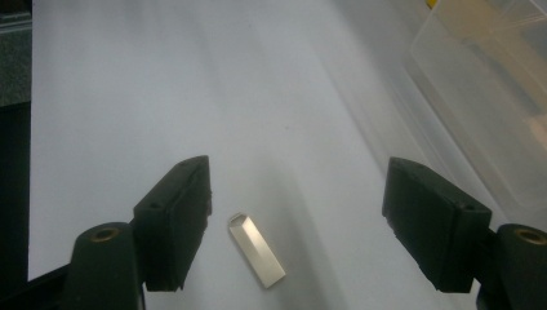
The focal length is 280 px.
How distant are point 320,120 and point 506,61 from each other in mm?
147

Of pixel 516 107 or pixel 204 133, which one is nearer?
pixel 204 133

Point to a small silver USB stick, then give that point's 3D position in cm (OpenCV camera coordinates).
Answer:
(256, 249), at (-0.9, 4.8, 14.3)

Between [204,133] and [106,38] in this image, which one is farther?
[106,38]

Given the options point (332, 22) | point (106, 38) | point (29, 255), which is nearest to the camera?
point (29, 255)

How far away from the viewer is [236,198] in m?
0.154

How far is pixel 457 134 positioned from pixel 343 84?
0.269 feet

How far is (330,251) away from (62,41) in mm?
221

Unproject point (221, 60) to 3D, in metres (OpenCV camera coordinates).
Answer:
(-0.036, -0.066, 0.195)

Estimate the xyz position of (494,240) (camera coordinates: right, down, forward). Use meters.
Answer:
(0.052, 0.020, 0.065)

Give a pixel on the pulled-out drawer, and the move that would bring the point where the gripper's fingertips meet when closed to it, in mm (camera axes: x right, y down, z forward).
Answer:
(476, 97), offset (138, -48, 88)

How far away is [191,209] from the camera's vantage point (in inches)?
3.16

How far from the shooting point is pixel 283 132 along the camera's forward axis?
0.573ft

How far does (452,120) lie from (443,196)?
146 millimetres

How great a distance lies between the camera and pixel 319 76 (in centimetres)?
19.6

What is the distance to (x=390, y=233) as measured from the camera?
15.3 centimetres

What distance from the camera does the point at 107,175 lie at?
15.3 cm

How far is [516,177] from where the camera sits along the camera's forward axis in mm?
175

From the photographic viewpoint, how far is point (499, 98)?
0.202 m
